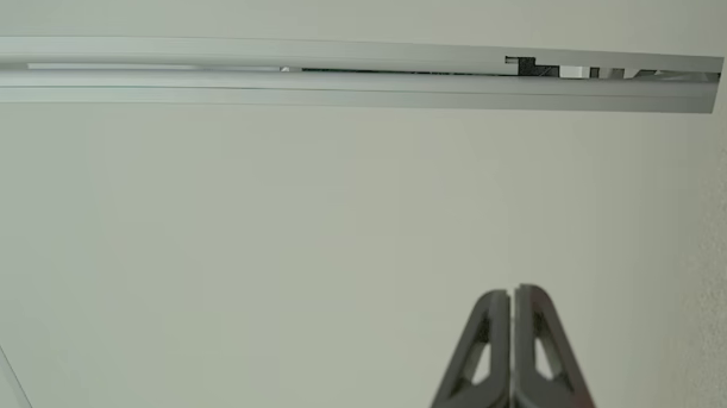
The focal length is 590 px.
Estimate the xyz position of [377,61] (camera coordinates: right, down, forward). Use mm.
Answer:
(19, -162, 701)

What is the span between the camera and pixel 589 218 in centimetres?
70.1

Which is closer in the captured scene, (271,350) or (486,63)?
(486,63)

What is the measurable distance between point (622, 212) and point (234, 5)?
0.51 meters

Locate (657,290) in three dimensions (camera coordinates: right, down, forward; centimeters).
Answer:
(38.3, 11.3, 70.9)

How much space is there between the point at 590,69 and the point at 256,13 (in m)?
0.38

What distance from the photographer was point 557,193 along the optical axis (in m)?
0.70

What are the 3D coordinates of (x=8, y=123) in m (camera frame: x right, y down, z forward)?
(-0.419, -0.094, 0.832)

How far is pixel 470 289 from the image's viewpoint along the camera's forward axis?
0.77m

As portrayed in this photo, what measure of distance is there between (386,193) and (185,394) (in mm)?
456

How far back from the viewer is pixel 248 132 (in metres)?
0.77

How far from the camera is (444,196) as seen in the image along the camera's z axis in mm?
738

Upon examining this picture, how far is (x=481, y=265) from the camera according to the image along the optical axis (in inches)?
29.94

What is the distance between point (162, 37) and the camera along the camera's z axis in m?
0.75

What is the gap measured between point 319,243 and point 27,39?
400mm

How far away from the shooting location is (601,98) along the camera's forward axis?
65.0cm

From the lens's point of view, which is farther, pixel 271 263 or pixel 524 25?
pixel 271 263

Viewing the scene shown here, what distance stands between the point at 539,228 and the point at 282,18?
15.21 inches

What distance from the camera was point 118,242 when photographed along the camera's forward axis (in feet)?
2.83

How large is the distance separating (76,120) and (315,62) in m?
0.30

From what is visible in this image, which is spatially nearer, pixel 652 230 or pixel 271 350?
pixel 652 230
